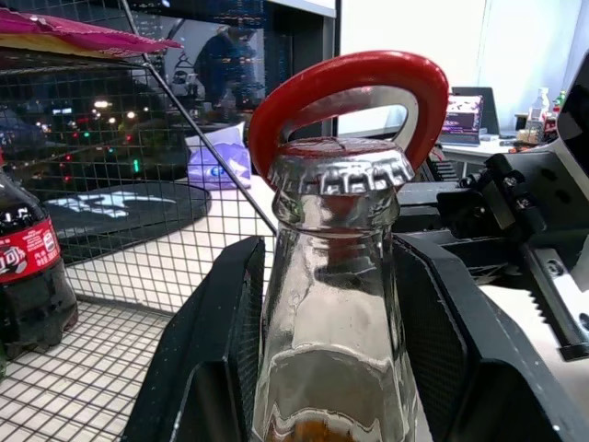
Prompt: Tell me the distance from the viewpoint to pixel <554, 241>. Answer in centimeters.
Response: Approx. 13.8 cm

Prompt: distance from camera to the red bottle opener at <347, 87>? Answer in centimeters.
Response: Approx. 7.3 cm

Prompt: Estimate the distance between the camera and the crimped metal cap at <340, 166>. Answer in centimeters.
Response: Approx. 7.0 cm

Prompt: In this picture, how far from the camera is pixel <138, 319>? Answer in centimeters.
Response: Approx. 29.8 cm

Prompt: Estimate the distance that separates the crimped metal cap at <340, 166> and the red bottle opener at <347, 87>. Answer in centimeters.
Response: Approx. 1.7 cm

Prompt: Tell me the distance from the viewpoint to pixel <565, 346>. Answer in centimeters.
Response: Approx. 11.9 cm

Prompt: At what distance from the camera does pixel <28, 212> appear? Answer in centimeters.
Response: Approx. 24.7 cm

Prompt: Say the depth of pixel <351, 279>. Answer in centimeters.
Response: Approx. 8.2 cm

